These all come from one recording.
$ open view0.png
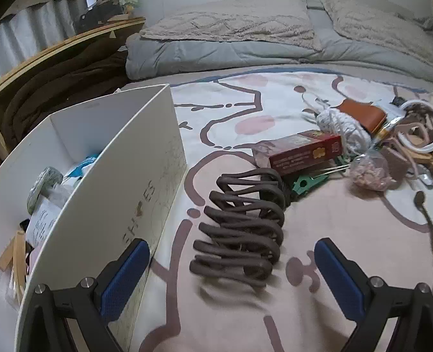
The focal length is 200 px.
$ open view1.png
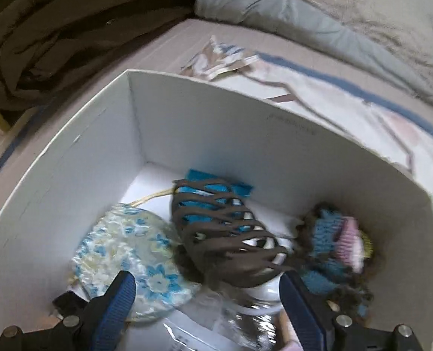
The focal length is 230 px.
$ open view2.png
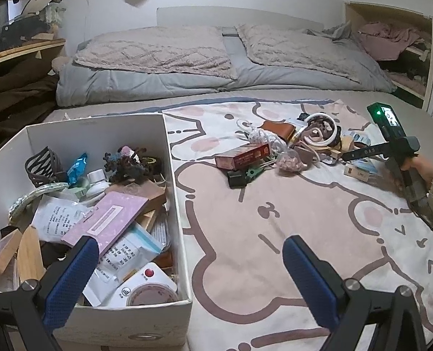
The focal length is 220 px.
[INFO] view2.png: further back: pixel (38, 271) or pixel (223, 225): pixel (223, 225)
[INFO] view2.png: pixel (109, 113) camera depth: 26.3 inches
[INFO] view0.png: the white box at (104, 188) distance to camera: 4.4 inches
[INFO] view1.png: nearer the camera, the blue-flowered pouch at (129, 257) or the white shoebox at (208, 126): the blue-flowered pouch
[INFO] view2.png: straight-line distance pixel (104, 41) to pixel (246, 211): 37.0 inches
